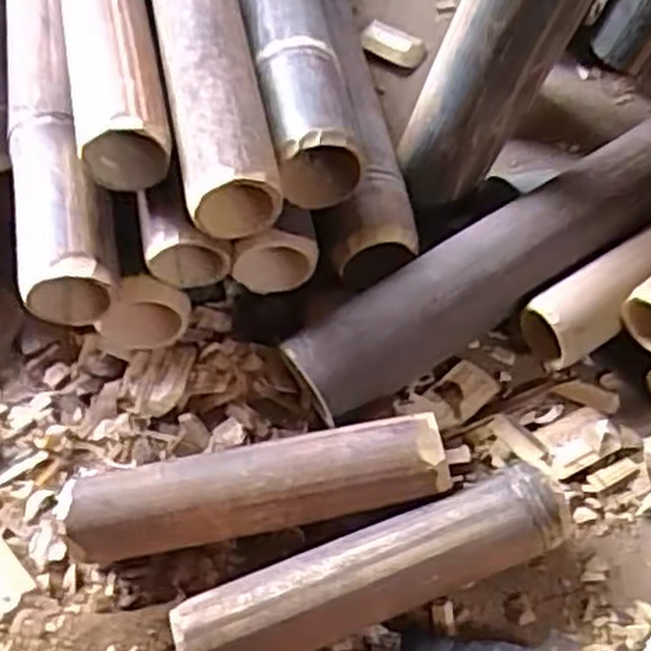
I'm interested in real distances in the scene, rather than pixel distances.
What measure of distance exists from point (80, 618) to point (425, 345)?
0.287m

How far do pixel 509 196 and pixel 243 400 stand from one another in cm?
25.5

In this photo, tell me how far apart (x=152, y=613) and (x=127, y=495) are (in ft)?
0.258

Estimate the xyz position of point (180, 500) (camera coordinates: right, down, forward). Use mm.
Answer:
(-89, 110, 510)

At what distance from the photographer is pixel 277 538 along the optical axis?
21.25 inches

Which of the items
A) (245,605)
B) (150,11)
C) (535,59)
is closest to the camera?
(245,605)

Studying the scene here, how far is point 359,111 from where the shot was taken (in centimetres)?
62.7

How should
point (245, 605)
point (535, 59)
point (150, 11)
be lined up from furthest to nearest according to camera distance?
point (150, 11) > point (535, 59) > point (245, 605)

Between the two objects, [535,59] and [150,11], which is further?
[150,11]

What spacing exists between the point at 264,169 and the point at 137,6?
163mm

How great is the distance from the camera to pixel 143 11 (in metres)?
0.588

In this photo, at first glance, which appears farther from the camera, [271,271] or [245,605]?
[271,271]

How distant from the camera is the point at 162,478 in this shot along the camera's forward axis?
1.709 ft

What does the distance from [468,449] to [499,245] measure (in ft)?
0.474

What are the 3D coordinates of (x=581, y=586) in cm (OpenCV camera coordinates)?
(17.1, 17.3, 51.2)

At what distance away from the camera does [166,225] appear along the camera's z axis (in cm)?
55.1

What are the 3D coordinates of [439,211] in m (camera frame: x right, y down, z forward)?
(0.091, -0.086, 0.653)

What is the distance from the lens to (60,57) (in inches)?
23.87

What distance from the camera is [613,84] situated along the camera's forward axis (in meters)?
0.730

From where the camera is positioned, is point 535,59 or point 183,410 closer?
point 535,59

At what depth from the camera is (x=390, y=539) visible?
19.16 inches

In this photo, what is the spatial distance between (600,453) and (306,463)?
209 mm

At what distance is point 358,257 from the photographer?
0.605m
